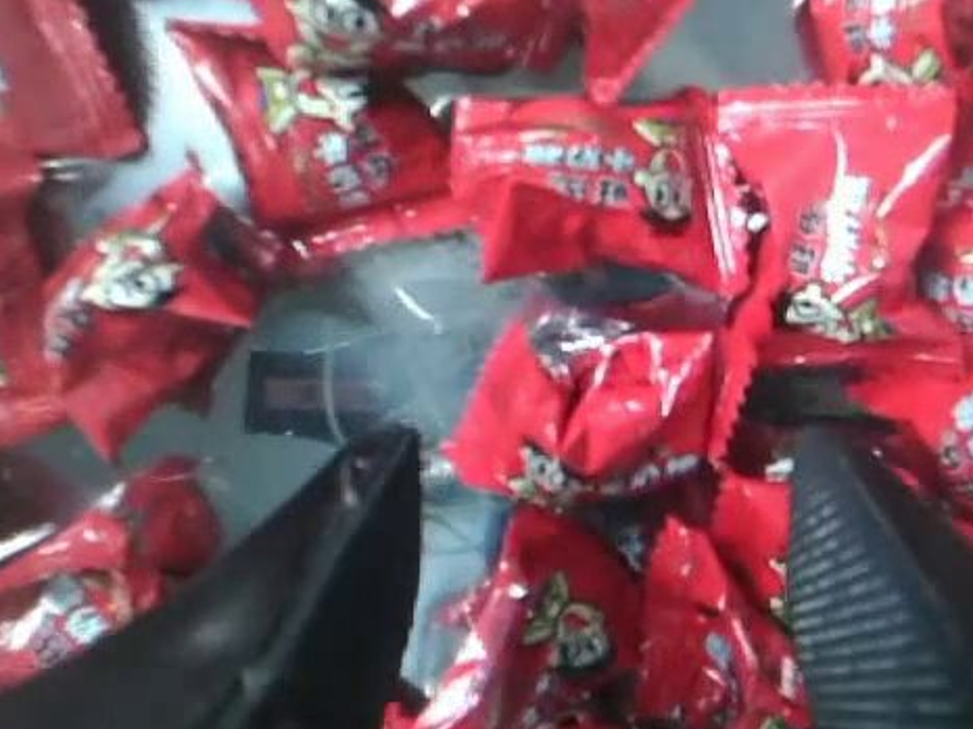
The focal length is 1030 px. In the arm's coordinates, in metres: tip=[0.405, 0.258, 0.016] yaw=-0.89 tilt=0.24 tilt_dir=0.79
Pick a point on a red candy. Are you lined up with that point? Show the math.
Red candy: at (573, 184)
Going straight down, the gripper lands at: (611, 460)
Offset right in the picture ≈ -0.006 m
Offset up in the picture ≈ 0.034 m
Picture right, in the arm's axes = (cos(yaw), sin(yaw)) = (cos(-0.89), sin(-0.89)) = (0.629, -0.777)
Picture up, in the arm's axes = (-sin(yaw), cos(yaw)) = (0.777, 0.629)
Move = offset right × picture right + offset up × picture up = -0.006 × (0.629, -0.777) + 0.034 × (0.777, 0.629) = (0.023, 0.026) m
New position = tip + move = (0.405, 0.258) + (0.023, 0.026) = (0.428, 0.284) m
Distance to move = √(0.023² + 0.026²) = 0.035 m
Lined up (within 0.02 m)? 0.035 ≥ 0.02, so no
